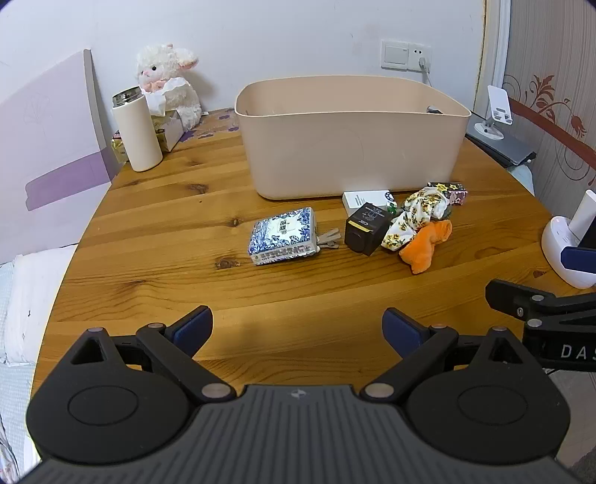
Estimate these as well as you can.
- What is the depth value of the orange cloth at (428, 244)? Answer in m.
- Around 0.244 m.
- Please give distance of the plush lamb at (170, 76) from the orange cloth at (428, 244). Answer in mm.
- Around 609 mm.
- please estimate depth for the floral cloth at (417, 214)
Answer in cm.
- Around 25.0 cm.
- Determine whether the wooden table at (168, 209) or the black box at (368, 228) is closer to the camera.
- The black box.
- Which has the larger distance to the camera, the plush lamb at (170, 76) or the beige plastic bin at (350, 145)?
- The plush lamb.
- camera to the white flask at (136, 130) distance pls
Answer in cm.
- Around 39.3 cm.
